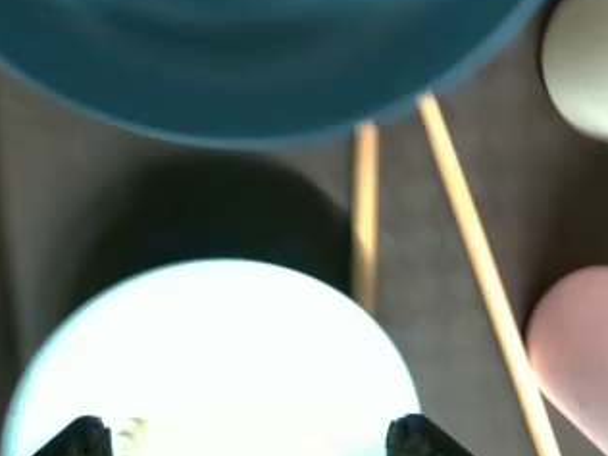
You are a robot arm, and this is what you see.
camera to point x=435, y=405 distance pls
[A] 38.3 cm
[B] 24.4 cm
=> [B] 24.4 cm
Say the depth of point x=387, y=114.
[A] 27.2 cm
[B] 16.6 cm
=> [B] 16.6 cm
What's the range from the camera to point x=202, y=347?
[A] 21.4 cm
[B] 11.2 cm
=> [A] 21.4 cm
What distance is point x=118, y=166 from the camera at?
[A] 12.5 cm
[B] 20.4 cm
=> [B] 20.4 cm
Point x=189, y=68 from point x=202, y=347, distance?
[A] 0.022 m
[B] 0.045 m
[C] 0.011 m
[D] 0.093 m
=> [D] 0.093 m
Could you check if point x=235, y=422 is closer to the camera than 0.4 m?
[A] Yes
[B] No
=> [A] Yes
